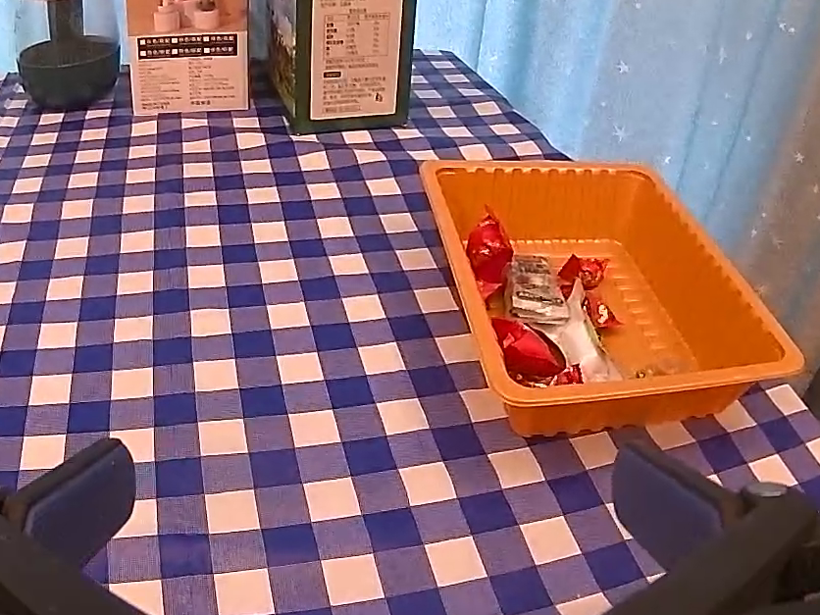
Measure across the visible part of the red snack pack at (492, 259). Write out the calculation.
Real span ≈ 5.1 cm
Edges: (477, 221), (502, 284)
Apparent span = sqrt((502 - 477)^2 + (284 - 221)^2) = 68 px
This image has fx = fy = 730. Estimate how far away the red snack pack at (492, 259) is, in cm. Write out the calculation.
Distance = focal length * real span / apparent span = 730 * 5.1 / 68 = 54.7 cm
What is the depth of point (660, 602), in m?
0.066
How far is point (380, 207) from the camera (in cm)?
64.9
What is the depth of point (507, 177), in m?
0.596
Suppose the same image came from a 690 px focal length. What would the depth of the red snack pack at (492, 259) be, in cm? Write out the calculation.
Distance = focal length * real span / apparent span = 690 * 5.1 / 68 = 51.7 cm
